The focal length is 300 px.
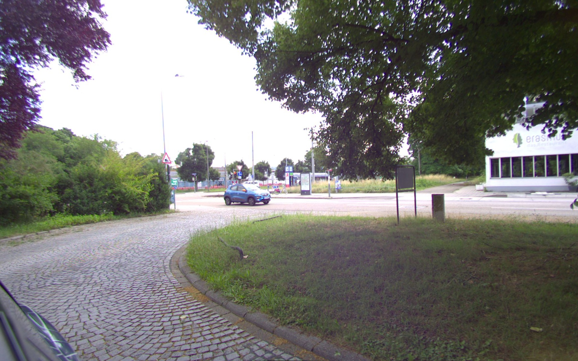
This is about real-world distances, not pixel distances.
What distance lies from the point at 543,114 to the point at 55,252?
1174cm

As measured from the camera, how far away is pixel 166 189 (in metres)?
17.8

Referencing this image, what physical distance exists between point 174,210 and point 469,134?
19.1 m

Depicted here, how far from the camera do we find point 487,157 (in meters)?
7.51

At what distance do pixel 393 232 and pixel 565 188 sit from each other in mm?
20450

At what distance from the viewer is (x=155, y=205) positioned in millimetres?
17386

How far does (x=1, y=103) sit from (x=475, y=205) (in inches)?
906

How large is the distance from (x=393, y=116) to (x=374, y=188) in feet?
75.0

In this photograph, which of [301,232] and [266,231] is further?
[266,231]

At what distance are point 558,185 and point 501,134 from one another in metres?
17.3

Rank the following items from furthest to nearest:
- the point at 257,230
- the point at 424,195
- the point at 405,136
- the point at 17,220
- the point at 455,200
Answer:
the point at 424,195 > the point at 455,200 > the point at 17,220 > the point at 257,230 > the point at 405,136

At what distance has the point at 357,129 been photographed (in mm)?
8395

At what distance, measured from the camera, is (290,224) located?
10.5 meters

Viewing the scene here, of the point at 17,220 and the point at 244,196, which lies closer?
the point at 17,220

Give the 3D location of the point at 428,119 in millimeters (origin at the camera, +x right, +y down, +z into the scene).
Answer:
(3797, -1542, 7915)

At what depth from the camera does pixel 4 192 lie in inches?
443

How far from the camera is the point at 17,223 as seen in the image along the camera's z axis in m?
11.8

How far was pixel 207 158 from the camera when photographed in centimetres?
7440

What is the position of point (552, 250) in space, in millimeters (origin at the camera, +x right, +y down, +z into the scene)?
(4843, 1254, 5424)

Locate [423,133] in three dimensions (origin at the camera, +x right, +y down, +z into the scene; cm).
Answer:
(368, -119, 795)

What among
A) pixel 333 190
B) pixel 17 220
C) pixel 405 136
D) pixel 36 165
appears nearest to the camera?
pixel 405 136

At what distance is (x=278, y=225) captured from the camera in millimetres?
10887

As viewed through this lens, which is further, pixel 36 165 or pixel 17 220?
pixel 36 165
